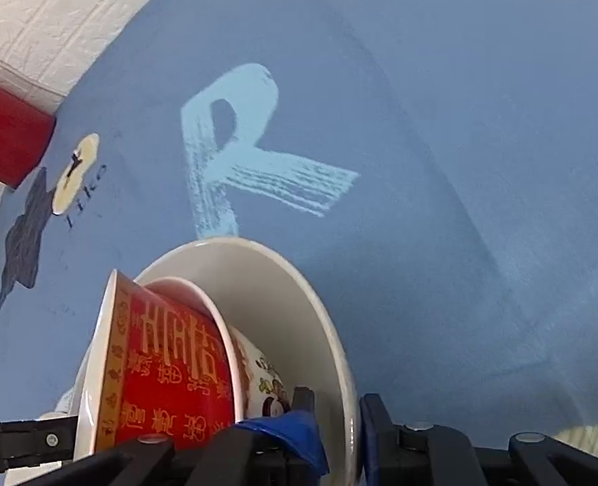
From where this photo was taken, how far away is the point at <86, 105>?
Around 0.66 meters.
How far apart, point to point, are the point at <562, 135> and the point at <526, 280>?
Around 0.07 meters.
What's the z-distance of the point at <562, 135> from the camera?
Around 0.20 meters.
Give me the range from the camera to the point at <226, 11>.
Around 0.47 meters.
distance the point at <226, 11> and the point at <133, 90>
Around 0.15 meters.
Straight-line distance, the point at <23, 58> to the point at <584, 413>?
Around 0.86 meters.
